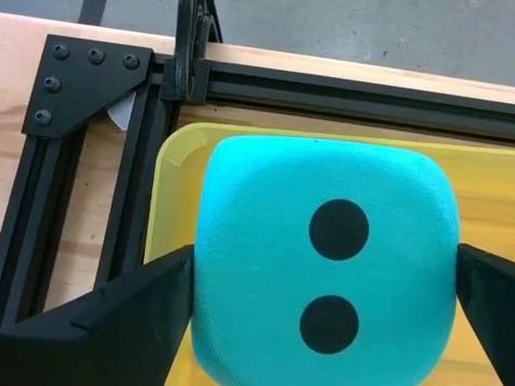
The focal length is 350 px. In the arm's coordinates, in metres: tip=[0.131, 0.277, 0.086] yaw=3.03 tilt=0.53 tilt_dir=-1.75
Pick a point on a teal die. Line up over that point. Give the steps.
Teal die: at (325, 272)
Where the gripper would land: (328, 256)
Error right in the picture ≈ -0.002 m
Error up in the picture ≈ -0.005 m
Picture right, in the arm's axes = (cos(yaw), sin(yaw)) = (cos(3.03), sin(3.03)) = (-0.994, 0.111)
Picture up, in the arm's axes = (-sin(yaw), cos(yaw)) = (-0.111, -0.994)
Move = error right · picture right + error up · picture up = -0.002 · (-0.994, 0.111) + (-0.005) · (-0.111, -0.994) = (0.003, 0.005) m
Target = tip + move = (0.131, 0.277) + (0.003, 0.005) = (0.134, 0.282) m
Distance to move = √(0.003² + 0.005²) = 0.006 m
Lined up before the move (within 0.02 m)? 0.006 < 0.02, so yes
